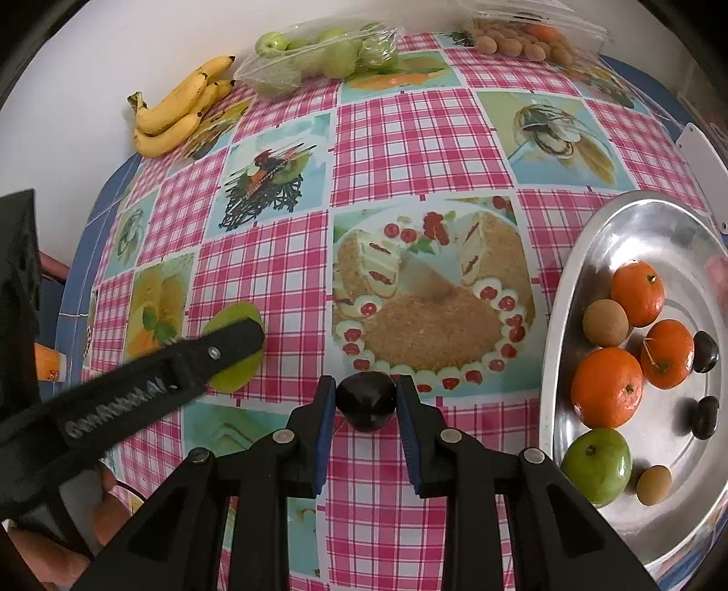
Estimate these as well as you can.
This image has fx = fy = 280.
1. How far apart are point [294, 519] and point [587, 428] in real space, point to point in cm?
17.6 centimeters
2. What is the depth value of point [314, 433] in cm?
8.2 centimeters
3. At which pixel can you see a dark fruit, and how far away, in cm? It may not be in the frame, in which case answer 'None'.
[366, 394], 11.2 centimeters
